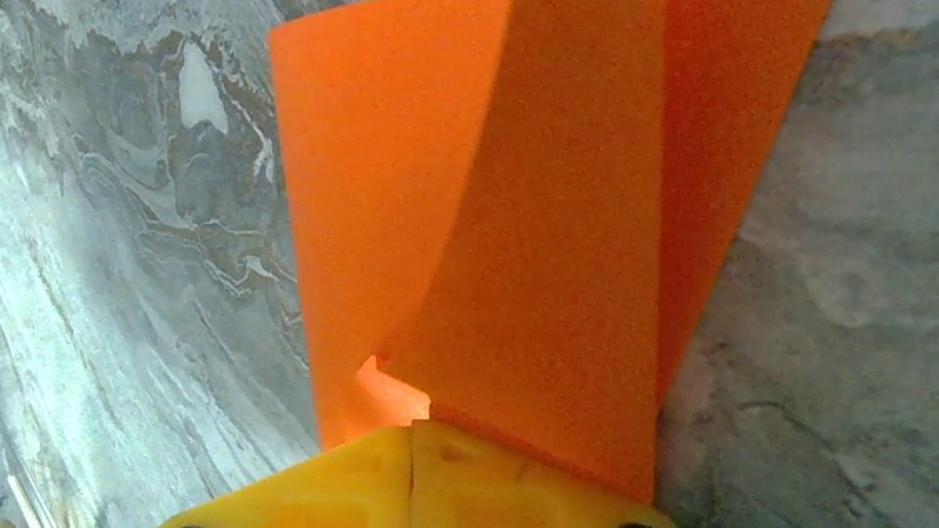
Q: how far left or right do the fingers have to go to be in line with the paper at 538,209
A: 12 mm to the right
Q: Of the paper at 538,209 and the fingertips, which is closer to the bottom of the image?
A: the fingertips
